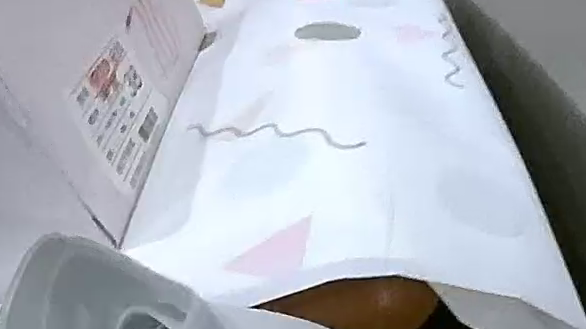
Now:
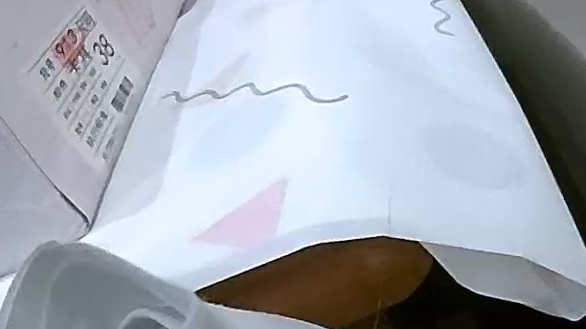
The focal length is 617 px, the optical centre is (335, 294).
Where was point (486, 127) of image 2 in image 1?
[491, 177]
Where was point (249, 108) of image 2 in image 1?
[272, 148]
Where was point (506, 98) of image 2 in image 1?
[510, 150]
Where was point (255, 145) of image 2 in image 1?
[279, 184]
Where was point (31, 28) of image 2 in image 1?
[69, 55]
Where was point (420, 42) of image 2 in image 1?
[432, 93]
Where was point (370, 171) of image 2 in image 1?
[386, 215]
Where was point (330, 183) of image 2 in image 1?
[350, 224]
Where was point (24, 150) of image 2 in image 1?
[62, 173]
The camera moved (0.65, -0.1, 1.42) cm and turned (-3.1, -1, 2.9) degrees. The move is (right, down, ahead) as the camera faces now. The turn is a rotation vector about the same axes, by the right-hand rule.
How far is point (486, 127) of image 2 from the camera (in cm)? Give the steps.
Same point in image 1: (491, 177)
Lens distortion: too large to triangulate
Depth ≈ 17.8 cm
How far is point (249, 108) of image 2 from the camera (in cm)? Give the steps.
Same point in image 1: (272, 148)
Lens distortion: too large to triangulate
Depth ≈ 18.4 cm
